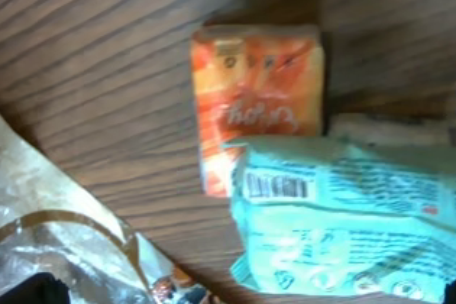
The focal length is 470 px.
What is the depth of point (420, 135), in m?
0.199
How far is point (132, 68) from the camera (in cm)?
22.1
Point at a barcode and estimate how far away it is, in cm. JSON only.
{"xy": [267, 187], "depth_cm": 18.8}
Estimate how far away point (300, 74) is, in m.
0.185
